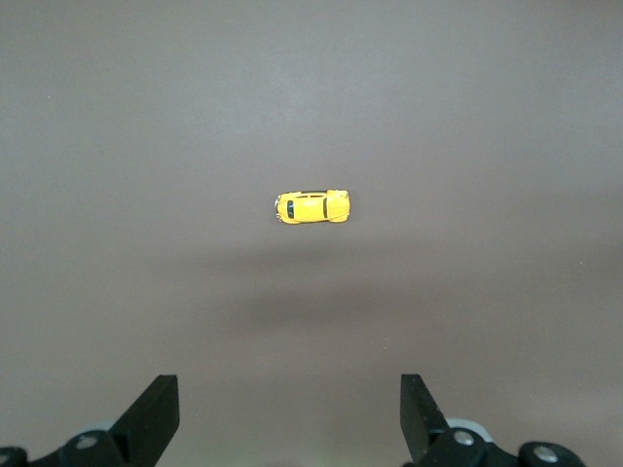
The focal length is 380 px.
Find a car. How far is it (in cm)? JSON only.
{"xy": [295, 206], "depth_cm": 53.3}
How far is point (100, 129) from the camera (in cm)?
52.5
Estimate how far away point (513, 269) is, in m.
0.597
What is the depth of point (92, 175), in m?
0.538
